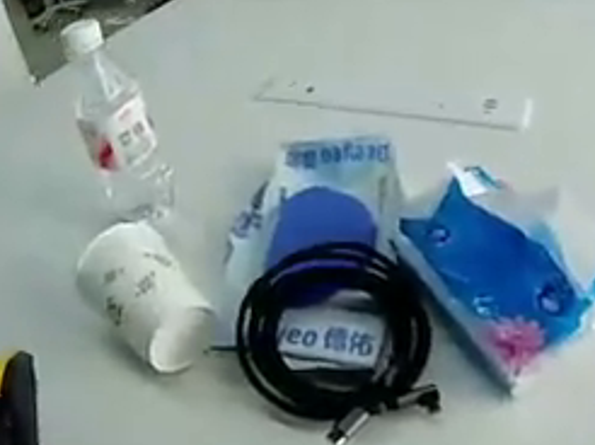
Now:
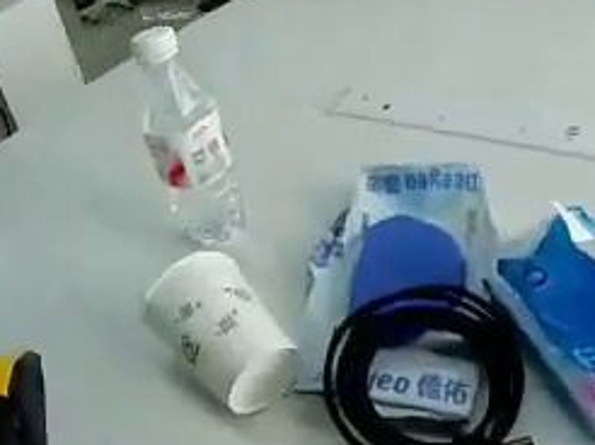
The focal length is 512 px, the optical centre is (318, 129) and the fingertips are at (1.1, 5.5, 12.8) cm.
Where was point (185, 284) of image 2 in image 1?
[110, 253]
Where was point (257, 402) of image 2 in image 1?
[181, 361]
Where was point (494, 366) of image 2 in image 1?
[397, 318]
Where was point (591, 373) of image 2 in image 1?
[490, 321]
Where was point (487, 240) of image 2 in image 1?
[395, 205]
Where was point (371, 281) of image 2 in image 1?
[286, 247]
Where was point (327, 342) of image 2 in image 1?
[240, 302]
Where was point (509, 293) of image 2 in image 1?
[412, 251]
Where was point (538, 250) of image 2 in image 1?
[439, 209]
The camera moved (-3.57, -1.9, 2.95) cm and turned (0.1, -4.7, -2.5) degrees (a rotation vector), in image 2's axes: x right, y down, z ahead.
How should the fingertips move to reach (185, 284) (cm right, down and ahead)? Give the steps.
Match in image 1: (110, 253)
Lens distortion: noticeable, but triangulation still works here
Corrected for the turn = (110, 253) rotated by (-0.1, 4.7, 2.5) degrees = (152, 242)
Parallax in y = 242 - 284 = -42 px
Pixels from centre = 242 - 129 = 113 px
Depth = (focal length * move down - pixels from centre * move ahead) / parallax = (512 * (-1.9) - 113 * 2.95) / (-42) = (-972.8 - 333.35) / (-42) = -1306.15 / (-42) = 31.1 cm
Right of the camera ~ -8.6 cm
Down from the camera ~ 10.0 cm
From the fingertips = (right, down, depth) - fingertips = (-8.6, 10.0, 31.1) - (1.1, 5.5, 12.8) = (-9.7, 4.5, 18.3) cm
Would closing now pinch that exact spot? no
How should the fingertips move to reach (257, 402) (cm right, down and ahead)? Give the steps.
Match in image 1: (181, 361)
Lens distortion: too large to triangulate
Estimated depth ~ 29.3 cm
Right of the camera ~ -3.9 cm
Down from the camera ~ 17.5 cm
From the fingertips = (right, down, depth) - fingertips = (-3.9, 17.5, 29.3) - (1.1, 5.5, 12.8) = (-5.0, 12.0, 16.5) cm
Would closing now pinch that exact spot? no
